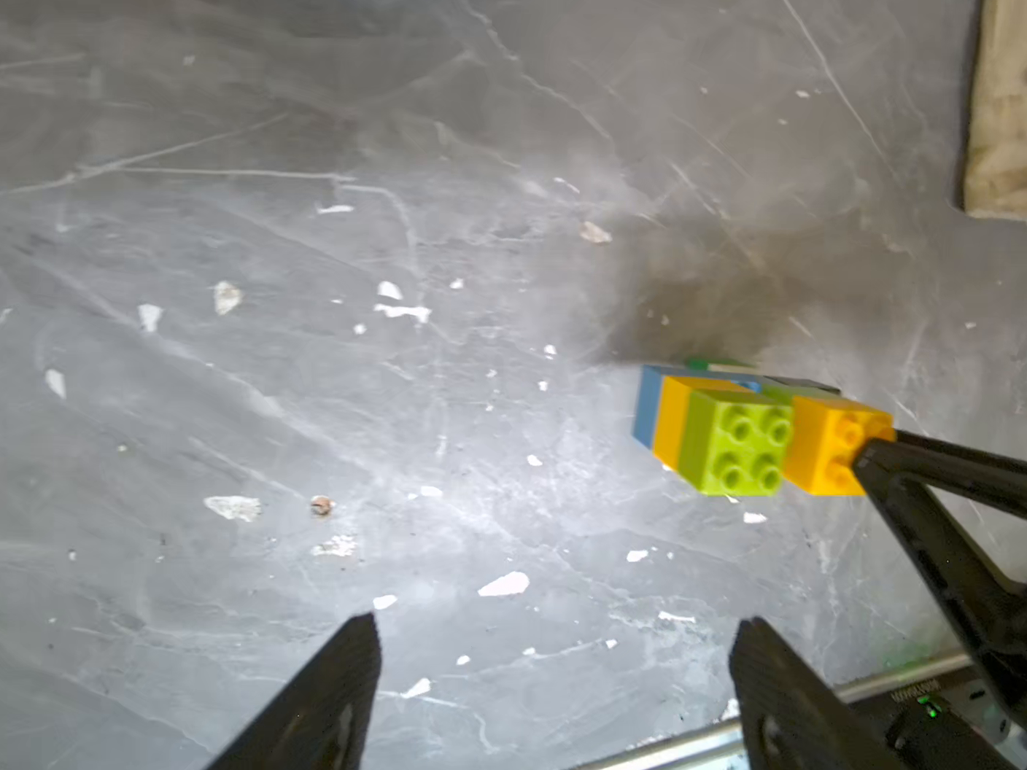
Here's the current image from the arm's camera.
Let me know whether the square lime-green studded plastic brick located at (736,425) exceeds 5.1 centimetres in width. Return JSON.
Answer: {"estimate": false}
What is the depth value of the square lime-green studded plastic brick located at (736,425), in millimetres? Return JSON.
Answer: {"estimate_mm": 181}
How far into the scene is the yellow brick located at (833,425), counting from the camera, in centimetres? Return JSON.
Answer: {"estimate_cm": 18}
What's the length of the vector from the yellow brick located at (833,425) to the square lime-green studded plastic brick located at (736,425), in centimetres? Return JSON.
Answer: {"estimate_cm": 3}
